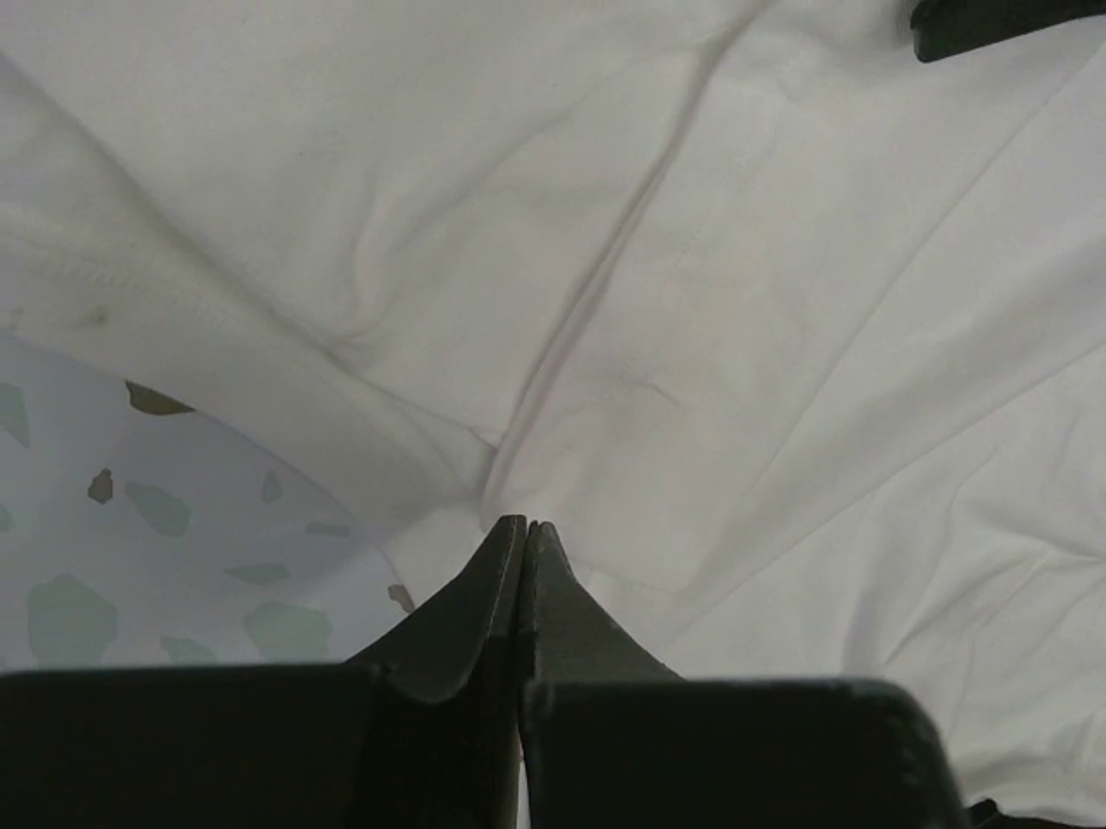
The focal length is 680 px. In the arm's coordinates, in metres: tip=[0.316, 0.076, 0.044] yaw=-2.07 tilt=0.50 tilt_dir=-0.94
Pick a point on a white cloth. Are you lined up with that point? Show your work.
White cloth: at (750, 277)
Spot straight below the gripper: (504, 469)
Offset right in the image ≈ 0.068 m
Offset up in the image ≈ 0.047 m
Image right, in the arm's axes = (cos(yaw), sin(yaw)) = (cos(-2.07), sin(-2.07)) = (-0.479, -0.878)
Image up, in the arm's axes = (-sin(yaw), cos(yaw)) = (0.878, -0.479)
Move = offset right × image right + offset up × image up = 0.068 × (-0.479, -0.878) + 0.047 × (0.878, -0.479) = (0.009, -0.082) m
Goal = tip + move = (0.316, 0.076) + (0.009, -0.082) = (0.325, -0.006) m
Distance to move = √(0.009² + (-0.082)²) = 0.082 m
Lined up (within 0.02 m)? 0.082 ≥ 0.02, so no
